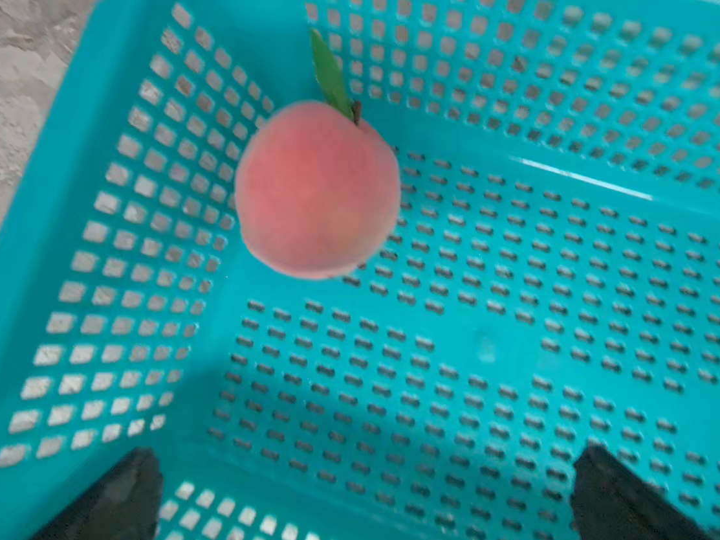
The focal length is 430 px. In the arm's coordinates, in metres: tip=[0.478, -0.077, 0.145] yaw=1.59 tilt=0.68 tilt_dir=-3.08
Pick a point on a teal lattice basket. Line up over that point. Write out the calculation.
Teal lattice basket: at (683, 266)
Going straight down, the gripper lands at: (379, 392)
Error right in the image ≈ 0.154 m
Error up in the image ≈ 0.058 m
Image right, in the arm's axes = (cos(yaw), sin(yaw)) = (cos(1.59), sin(1.59)) = (-0.019, 1.000)
Image up, in the arm's axes = (-sin(yaw), cos(yaw)) = (-1.000, -0.019)
Move = error right × image right + error up × image up = 0.154 × (-0.019, 1.000) + 0.058 × (-1.000, -0.019) = (-0.061, 0.153) m
New position = tip + move = (0.478, -0.077) + (-0.061, 0.153) = (0.417, 0.076) m
Distance to move = √((-0.061)² + 0.153²) = 0.165 m
Lined up already (within 0.02 m)? 0.165 ≥ 0.02, so no
